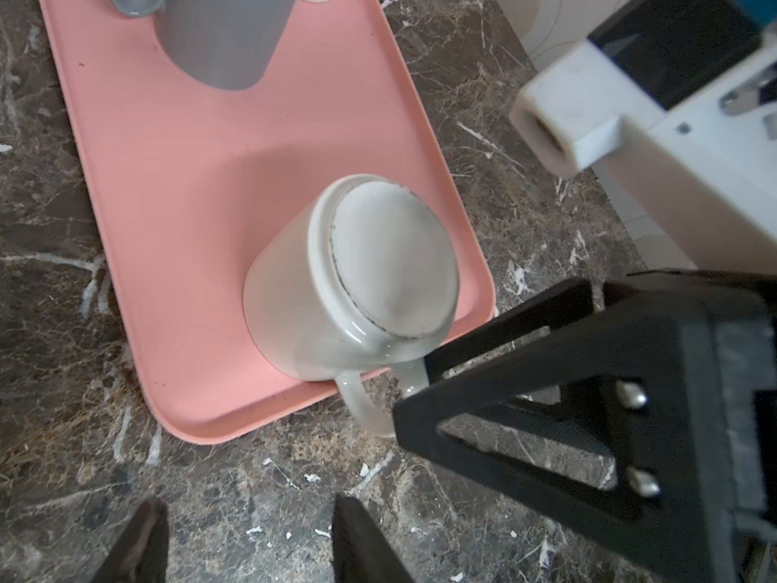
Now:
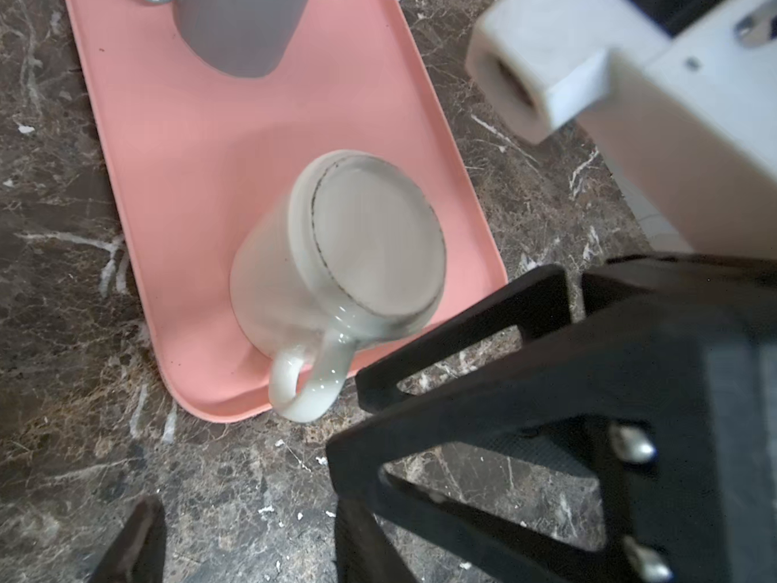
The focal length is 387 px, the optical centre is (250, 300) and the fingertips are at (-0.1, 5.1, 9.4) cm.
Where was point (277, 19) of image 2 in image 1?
[259, 32]
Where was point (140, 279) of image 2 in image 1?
[121, 300]
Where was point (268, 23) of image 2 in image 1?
[254, 34]
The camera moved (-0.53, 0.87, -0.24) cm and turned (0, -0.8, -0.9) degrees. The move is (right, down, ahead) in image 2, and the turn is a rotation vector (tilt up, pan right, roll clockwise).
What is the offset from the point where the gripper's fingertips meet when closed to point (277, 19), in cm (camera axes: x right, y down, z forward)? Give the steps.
In image 1: (259, 32)
Lens distortion: small, but non-square pixels can throw off triangulation
Estimated depth ≈ 23.2 cm
Right of the camera ≈ 1.6 cm
Down from the camera ≈ -15.8 cm
From the fingertips = (right, down, depth) - fingertips = (1.6, -15.8, 23.2) - (-0.1, 5.1, 9.4) = (1.7, -20.9, 13.8) cm
Between the fingers? no
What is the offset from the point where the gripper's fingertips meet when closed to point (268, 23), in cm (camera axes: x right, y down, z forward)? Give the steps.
In image 1: (254, 34)
Lens distortion: small, but non-square pixels can throw off triangulation
Estimated depth ≈ 23.2 cm
Right of the camera ≈ 1.1 cm
Down from the camera ≈ -15.6 cm
From the fingertips = (right, down, depth) - fingertips = (1.1, -15.6, 23.2) - (-0.1, 5.1, 9.4) = (1.2, -20.7, 13.8) cm
Between the fingers? no
